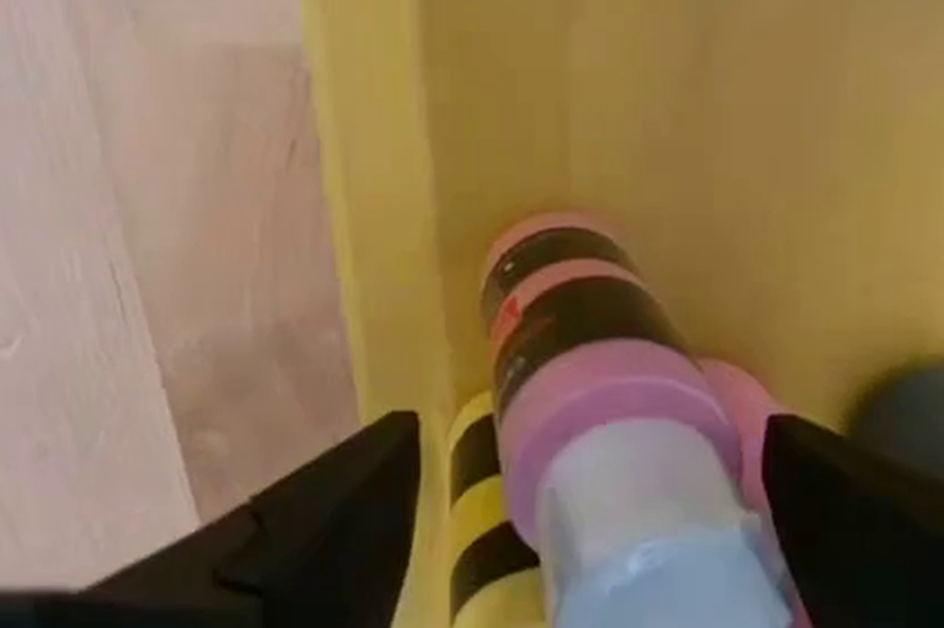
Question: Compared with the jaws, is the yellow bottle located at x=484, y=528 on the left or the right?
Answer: Left, as far as I can tell.

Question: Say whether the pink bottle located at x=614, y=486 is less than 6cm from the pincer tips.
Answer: Yes.

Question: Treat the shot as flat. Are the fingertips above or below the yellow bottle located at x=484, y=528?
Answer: In the shot, the fingertips are above the yellow bottle located at x=484, y=528.

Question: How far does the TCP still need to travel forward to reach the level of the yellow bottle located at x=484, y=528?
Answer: Around 12mm to go.

